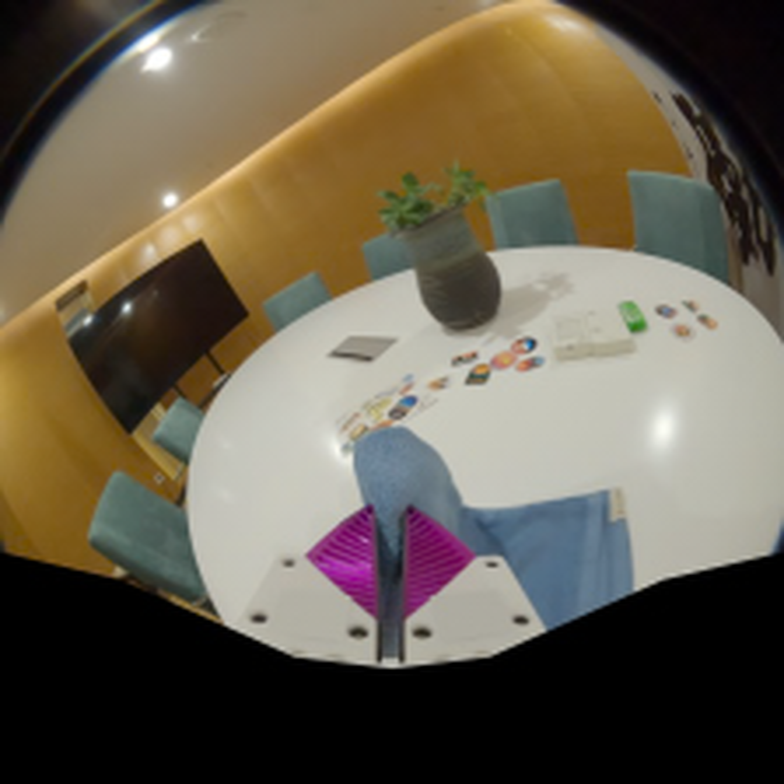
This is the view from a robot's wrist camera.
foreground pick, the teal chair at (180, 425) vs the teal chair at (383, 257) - the teal chair at (180, 425)
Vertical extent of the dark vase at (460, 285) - 26.2 cm
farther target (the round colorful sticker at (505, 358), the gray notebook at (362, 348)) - the gray notebook
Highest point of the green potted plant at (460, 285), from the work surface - 35.0 cm
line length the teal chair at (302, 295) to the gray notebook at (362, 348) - 141.5 cm
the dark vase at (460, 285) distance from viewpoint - 63.0 cm
